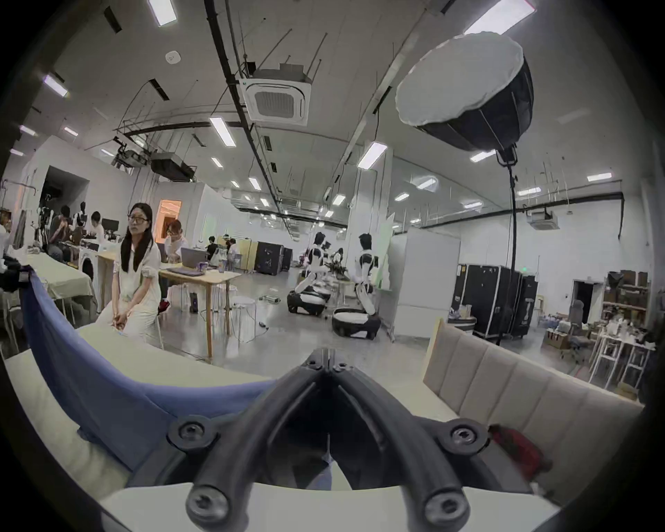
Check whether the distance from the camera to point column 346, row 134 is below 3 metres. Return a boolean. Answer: false
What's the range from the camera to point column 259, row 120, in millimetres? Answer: 2620 millimetres
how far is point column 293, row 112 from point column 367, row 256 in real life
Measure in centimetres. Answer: 253.9 centimetres
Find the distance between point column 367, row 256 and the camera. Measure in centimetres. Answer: 274.8 centimetres
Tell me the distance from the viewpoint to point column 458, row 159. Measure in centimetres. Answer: 487.1 centimetres
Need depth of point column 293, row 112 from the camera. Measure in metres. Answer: 2.426 metres
